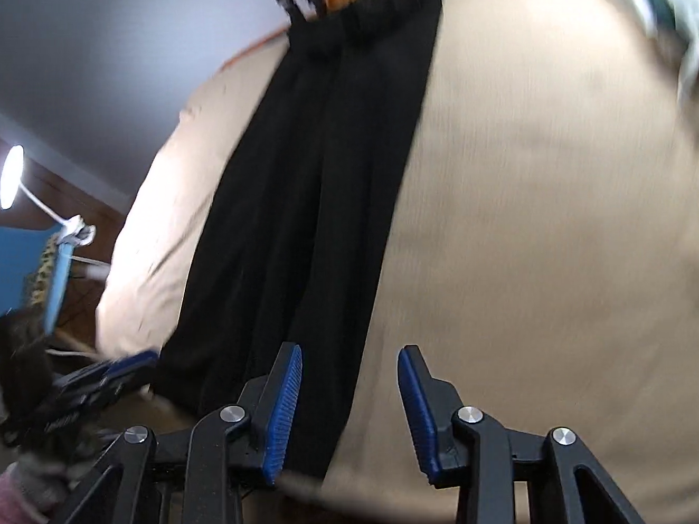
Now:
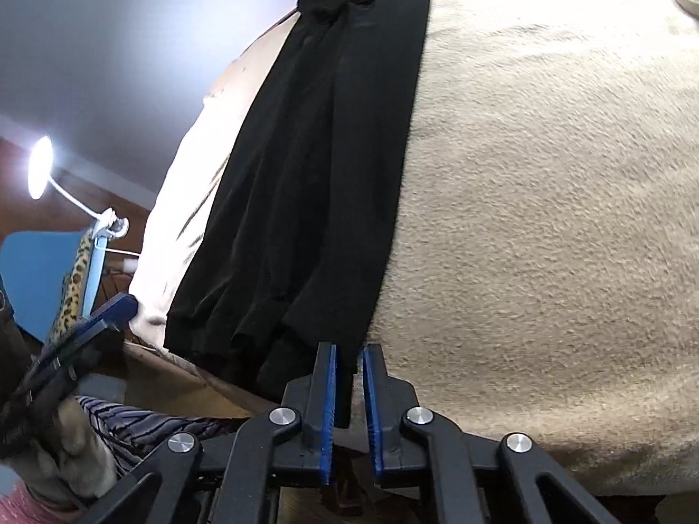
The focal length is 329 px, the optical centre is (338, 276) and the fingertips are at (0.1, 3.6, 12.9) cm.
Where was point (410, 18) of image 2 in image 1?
[409, 75]
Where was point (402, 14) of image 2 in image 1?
[401, 72]
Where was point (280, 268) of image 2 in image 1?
[269, 335]
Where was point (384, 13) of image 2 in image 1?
[383, 68]
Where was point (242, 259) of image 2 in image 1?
[231, 321]
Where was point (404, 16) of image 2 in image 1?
[402, 72]
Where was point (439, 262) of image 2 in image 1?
[424, 335]
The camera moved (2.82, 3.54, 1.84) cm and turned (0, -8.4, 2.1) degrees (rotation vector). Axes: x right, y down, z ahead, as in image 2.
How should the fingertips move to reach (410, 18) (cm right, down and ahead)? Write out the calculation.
Same point in image 1: (409, 75)
Lens distortion: too large to triangulate
Depth ≈ 19.2 cm
Right of the camera ≈ 5.6 cm
Down from the camera ≈ -20.0 cm
From the fingertips = (right, down, depth) − fingertips = (5.6, -20.0, 19.2) − (0.1, 3.6, 12.9) = (5.5, -23.6, 6.3) cm
Between the fingers? no
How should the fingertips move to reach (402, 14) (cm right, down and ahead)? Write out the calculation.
Same point in image 1: (401, 72)
Lens distortion: too large to triangulate
Depth ≈ 19.8 cm
Right of the camera ≈ 5.1 cm
Down from the camera ≈ -21.1 cm
From the fingertips = (right, down, depth) − fingertips = (5.1, -21.1, 19.8) − (0.1, 3.6, 12.9) = (5.0, -24.7, 6.9) cm
Between the fingers? no
